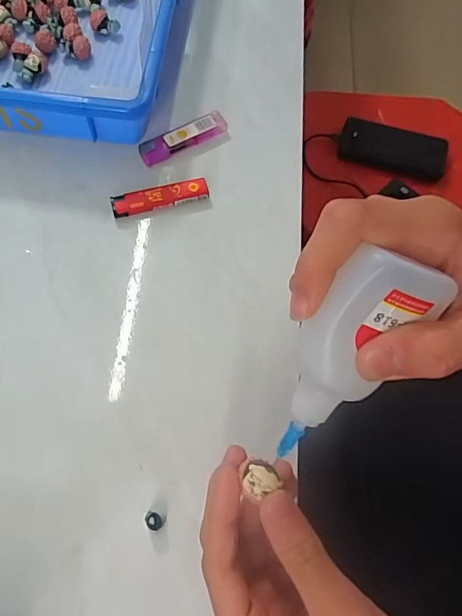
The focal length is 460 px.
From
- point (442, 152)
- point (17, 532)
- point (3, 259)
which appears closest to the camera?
point (17, 532)

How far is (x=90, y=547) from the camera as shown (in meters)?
0.287

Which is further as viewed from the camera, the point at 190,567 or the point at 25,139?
the point at 25,139

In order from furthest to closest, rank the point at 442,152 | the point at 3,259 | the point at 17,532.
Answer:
the point at 442,152
the point at 3,259
the point at 17,532

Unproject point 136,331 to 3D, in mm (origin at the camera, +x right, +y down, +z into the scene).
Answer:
(-71, 16, 333)

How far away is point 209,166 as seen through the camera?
1.245ft

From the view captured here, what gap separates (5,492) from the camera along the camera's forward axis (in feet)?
0.920

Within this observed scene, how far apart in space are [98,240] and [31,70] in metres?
0.185

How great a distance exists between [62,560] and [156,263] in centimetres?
20.4

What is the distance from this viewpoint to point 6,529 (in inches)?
10.90

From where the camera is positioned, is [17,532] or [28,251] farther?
[28,251]

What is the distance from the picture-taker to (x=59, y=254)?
13.46 inches

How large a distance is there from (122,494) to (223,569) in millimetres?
107

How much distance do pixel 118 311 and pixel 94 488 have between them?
11.9 cm

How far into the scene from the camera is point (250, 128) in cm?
40.6

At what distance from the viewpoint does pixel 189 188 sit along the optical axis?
36.2 cm

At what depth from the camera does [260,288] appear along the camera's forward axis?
0.356 metres

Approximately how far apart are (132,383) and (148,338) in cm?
3.5

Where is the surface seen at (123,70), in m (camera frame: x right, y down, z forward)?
(-0.101, -0.224, 0.396)

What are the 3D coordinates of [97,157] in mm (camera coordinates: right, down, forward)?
(-116, -131, 370)

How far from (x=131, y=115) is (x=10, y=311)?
17.3 cm

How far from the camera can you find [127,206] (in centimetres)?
34.9

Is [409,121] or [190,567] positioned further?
[409,121]
